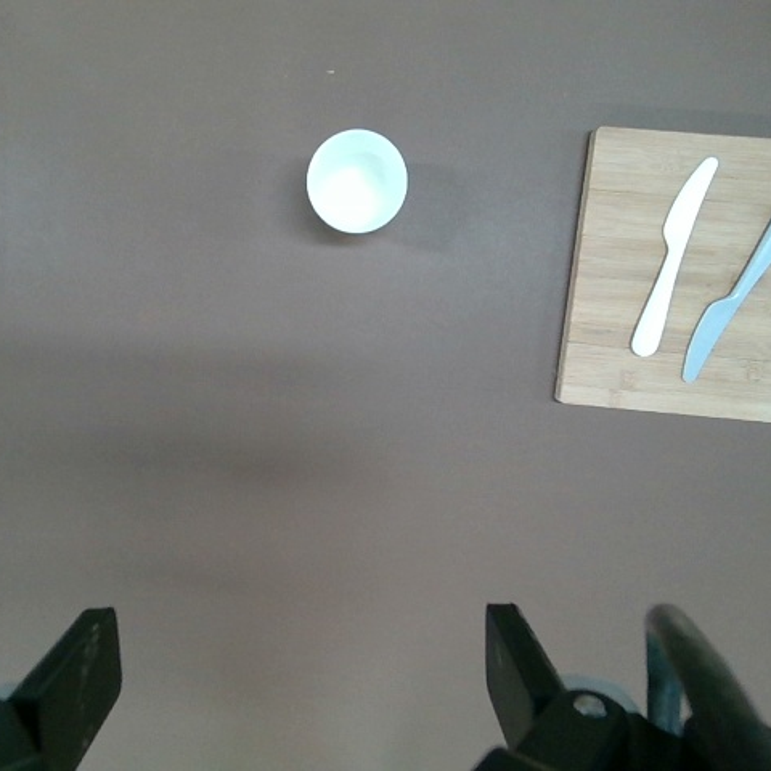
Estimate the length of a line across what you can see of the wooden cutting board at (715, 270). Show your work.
Physical size ~ 23.7 cm
Opposite edges: (703, 414), (727, 137)
Apparent size = sqrt((727 - 703)**2 + (414 - 137)**2) = 278 px
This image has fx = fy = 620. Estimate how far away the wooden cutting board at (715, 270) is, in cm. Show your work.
Distance from the camera = focal length * physical size / apparent size = 620 * 23.7 / 278 = 52.9 cm
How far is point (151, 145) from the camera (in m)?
0.553
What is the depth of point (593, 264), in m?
0.538
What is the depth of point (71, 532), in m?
0.614
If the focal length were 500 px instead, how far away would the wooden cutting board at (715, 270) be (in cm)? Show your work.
Distance from the camera = focal length * physical size / apparent size = 500 * 23.7 / 278 = 42.6 cm
